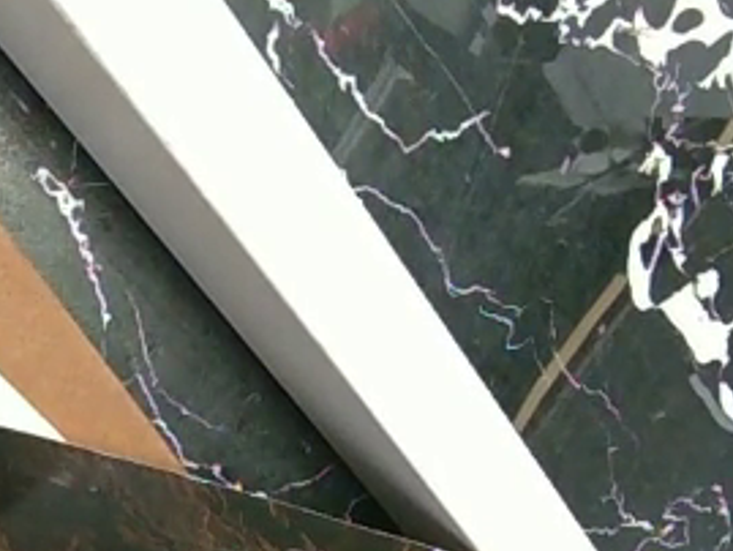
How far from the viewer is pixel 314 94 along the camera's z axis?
0.204m

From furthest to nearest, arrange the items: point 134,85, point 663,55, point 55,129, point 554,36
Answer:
point 663,55
point 554,36
point 55,129
point 134,85

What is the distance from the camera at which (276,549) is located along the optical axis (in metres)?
0.197

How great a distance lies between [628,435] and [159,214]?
14.3 centimetres

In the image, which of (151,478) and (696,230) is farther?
(696,230)

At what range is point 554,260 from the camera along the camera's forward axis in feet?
0.829

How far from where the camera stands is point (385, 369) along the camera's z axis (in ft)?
0.622

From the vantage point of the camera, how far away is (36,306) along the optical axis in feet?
0.565

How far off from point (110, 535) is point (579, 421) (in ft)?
0.402

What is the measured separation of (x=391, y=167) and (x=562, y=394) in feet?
0.237

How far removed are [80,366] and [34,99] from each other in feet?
0.134

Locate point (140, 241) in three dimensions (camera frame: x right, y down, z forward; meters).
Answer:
(-0.036, -0.006, 0.185)

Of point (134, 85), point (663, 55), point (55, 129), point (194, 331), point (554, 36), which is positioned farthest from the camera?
point (663, 55)

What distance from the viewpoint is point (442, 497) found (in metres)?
0.204

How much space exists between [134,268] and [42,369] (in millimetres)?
23

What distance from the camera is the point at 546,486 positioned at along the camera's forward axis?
227mm

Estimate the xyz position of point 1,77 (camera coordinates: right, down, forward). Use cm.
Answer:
(-5.2, -2.8, 16.5)

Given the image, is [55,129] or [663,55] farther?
[663,55]

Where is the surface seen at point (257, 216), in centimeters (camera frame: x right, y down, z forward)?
(-1.6, -0.8, 16.8)

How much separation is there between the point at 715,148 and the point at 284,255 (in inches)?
5.55

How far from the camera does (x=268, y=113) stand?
0.167m

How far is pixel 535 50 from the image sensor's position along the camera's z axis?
23.9cm

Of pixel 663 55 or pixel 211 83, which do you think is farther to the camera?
pixel 663 55
